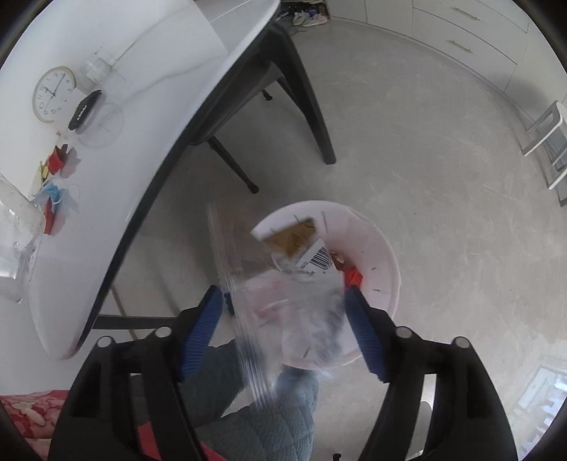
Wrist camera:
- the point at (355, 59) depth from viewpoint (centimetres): 102
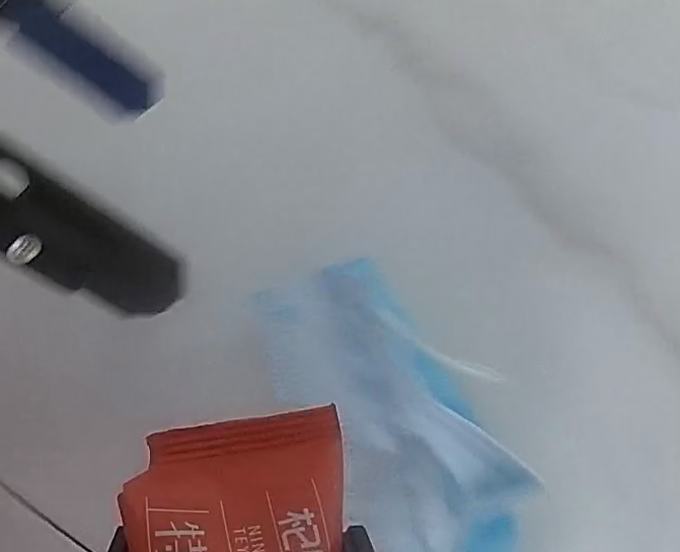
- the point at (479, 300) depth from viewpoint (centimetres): 28
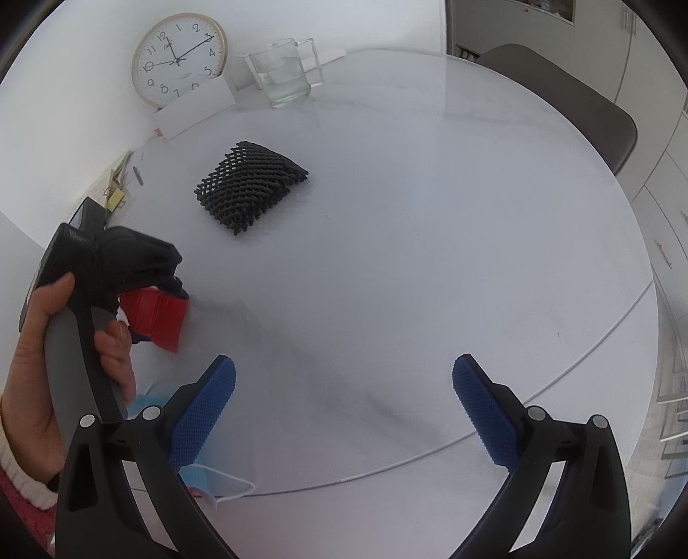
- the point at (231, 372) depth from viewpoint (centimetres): 10
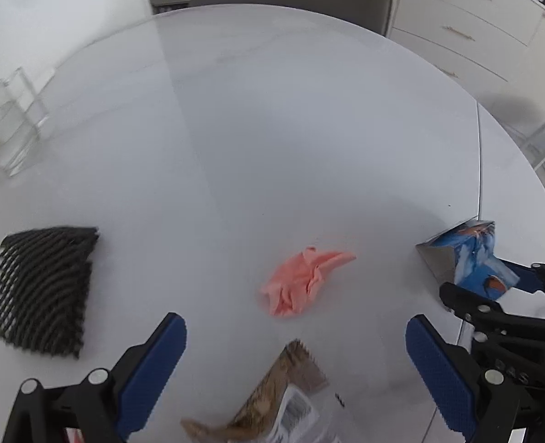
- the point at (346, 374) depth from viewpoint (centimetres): 16
